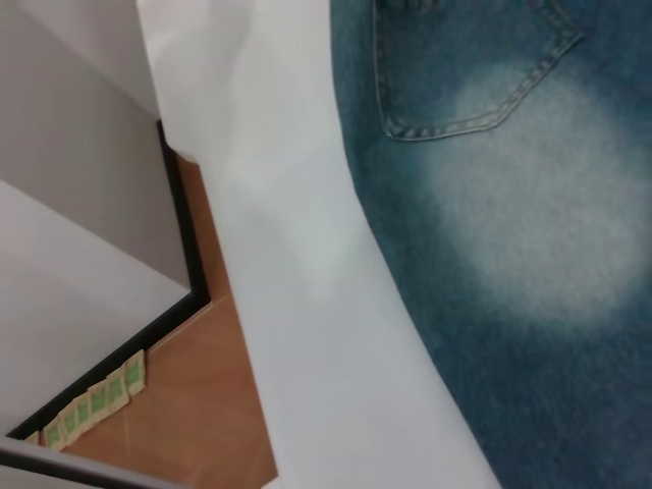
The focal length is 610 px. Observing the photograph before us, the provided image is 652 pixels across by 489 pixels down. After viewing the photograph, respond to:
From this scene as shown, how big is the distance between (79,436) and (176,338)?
0.342m

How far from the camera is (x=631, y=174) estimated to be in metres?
0.289

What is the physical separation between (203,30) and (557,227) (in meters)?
0.421

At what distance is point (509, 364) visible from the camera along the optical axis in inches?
11.05

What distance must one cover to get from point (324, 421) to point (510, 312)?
107 millimetres

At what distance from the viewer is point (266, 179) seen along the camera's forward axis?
42.9cm

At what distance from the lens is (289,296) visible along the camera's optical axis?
1.196ft

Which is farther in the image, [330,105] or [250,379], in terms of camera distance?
[250,379]

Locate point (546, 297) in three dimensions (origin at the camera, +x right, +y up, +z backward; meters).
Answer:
(0.099, -0.024, -0.288)

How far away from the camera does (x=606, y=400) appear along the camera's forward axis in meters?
0.253

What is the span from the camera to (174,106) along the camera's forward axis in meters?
0.550

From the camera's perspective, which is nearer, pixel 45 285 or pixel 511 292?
pixel 511 292

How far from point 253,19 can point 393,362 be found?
0.365 m

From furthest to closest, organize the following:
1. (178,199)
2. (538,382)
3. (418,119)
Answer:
1. (178,199)
2. (418,119)
3. (538,382)

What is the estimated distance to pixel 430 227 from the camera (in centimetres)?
33.8

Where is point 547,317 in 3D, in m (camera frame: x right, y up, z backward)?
(0.098, -0.032, -0.283)

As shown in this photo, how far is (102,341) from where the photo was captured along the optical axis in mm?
1542

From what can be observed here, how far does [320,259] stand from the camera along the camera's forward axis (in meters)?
0.366

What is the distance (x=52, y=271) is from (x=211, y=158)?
1006mm

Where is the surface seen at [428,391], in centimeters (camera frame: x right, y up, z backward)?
(4.5, -6.9, -29.1)

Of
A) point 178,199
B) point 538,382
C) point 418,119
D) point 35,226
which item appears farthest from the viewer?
point 178,199

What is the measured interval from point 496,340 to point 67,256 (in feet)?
3.991

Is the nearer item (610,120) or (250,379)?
(610,120)
